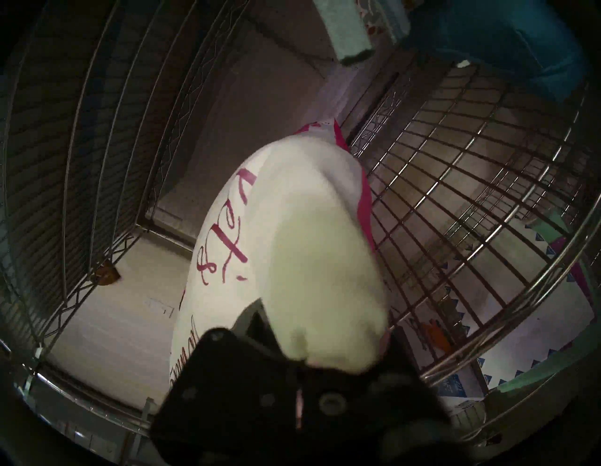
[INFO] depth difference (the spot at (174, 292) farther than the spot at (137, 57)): 57.1 centimeters
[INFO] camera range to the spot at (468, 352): 13.6 centimeters
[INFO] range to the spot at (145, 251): 70.9 centimeters
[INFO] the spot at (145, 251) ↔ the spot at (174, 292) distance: 18.7 centimeters
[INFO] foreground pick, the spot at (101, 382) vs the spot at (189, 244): the spot at (189, 244)
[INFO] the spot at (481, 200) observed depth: 57.3 centimeters
